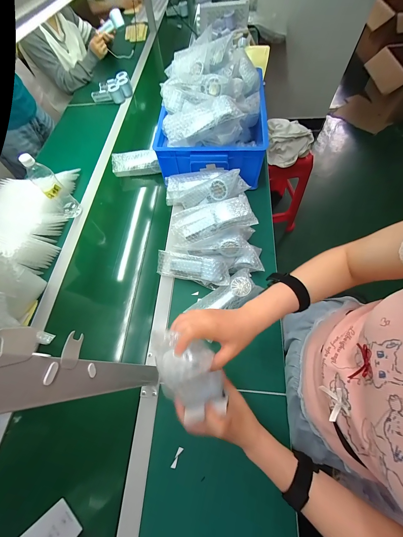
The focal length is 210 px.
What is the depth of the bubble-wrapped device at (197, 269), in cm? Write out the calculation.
Edges: (157, 266), (229, 273)
True size ≈ 19.8 cm
Size in pixels = √((229 - 157)² + (273 - 266)²) = 72 px
Depth = focal length × true size / size in pixels = 210 × 19.8 / 72 = 57.8 cm
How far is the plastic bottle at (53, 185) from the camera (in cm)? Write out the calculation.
Edges: (20, 155), (80, 214)
True size ≈ 26.5 cm
Size in pixels = √((80 - 20)² + (214 - 155)²) = 84 px
Depth = focal length × true size / size in pixels = 210 × 26.5 / 84 = 66.2 cm
